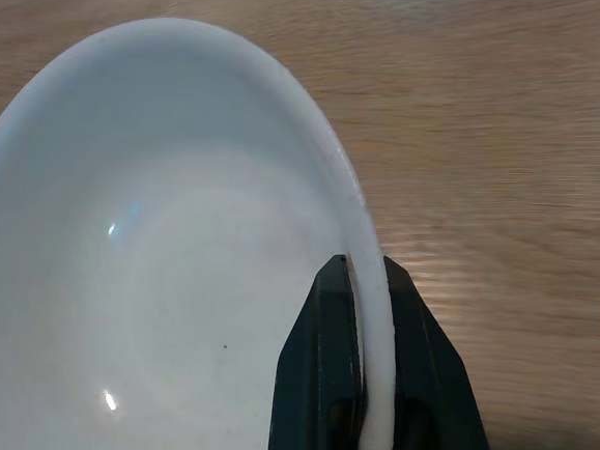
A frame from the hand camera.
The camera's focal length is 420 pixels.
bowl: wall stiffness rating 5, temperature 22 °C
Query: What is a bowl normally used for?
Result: Holding food
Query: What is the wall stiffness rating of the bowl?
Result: The bowl's wall stiffness rating is 5.
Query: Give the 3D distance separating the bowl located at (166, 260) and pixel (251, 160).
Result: 0.042 m
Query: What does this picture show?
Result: A dark two-fingered gripper is holding the rim of an empty white bowl over a brown wood-grain surface.
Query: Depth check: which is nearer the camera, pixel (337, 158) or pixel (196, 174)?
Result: pixel (337, 158)
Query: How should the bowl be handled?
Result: Grip it firmly by the rim and keep it steady so it doesn't slip or tip.
